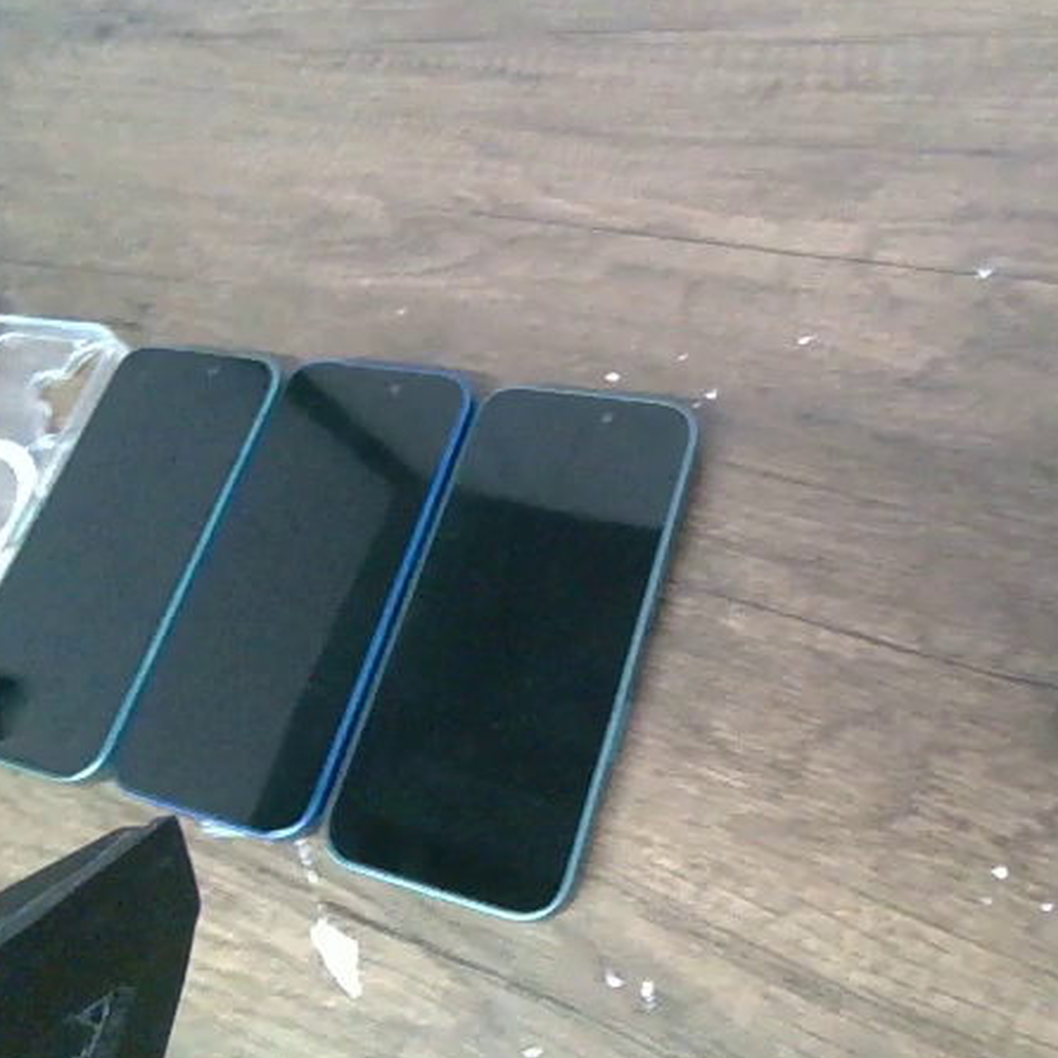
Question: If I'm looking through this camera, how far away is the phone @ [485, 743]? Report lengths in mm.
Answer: 242

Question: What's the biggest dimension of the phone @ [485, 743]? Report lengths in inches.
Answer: 5.7

